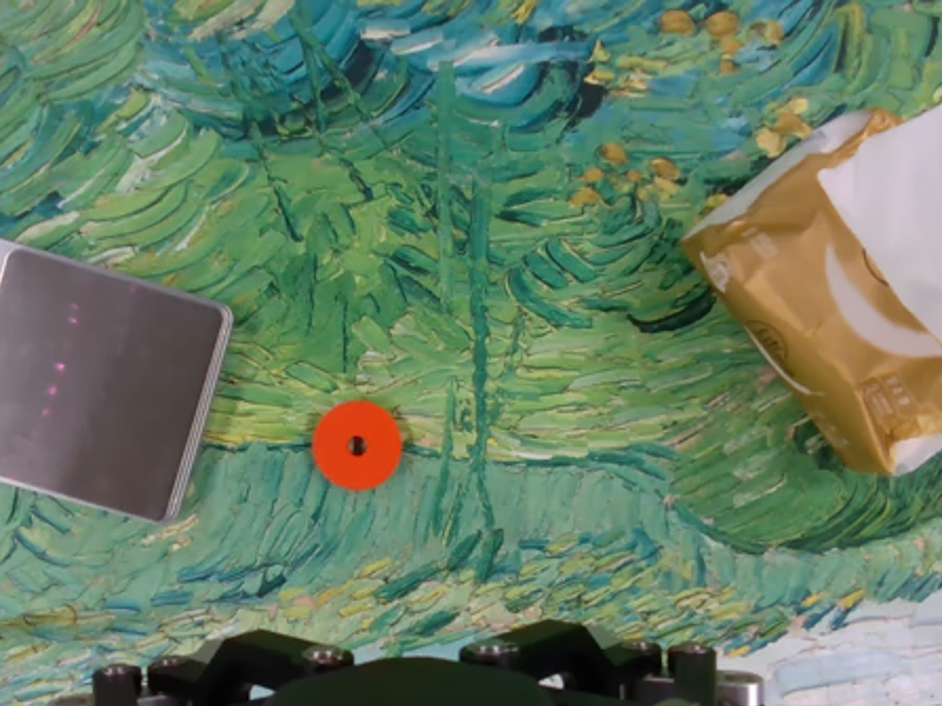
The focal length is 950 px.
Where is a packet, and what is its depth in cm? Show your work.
Position in the image: (879, 306)
Edges: (799, 145), (937, 452)
Size in the image = sqrt((937 - 799)^2 + (452 - 145)^2) = 337 px
Physical size ≈ 14.2 cm
Distance = focal length * physical size / size in the image = 950 * 14.2 / 337 = 40.0 cm
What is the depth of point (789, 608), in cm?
44.2
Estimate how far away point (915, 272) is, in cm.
34.9
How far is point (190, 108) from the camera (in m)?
0.433
